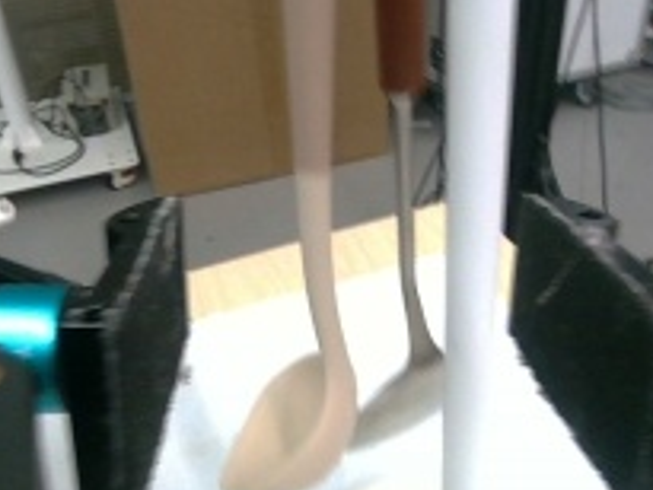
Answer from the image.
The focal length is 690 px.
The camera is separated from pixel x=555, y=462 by 1.6 feet.
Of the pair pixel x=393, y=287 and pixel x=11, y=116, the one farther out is pixel x=11, y=116.
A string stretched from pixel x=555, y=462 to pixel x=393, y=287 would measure 0.7 feet.
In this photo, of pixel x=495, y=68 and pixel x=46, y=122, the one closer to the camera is pixel x=495, y=68.
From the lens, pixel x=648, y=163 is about 6.9 feet away.
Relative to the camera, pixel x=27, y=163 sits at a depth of 6.8 feet.
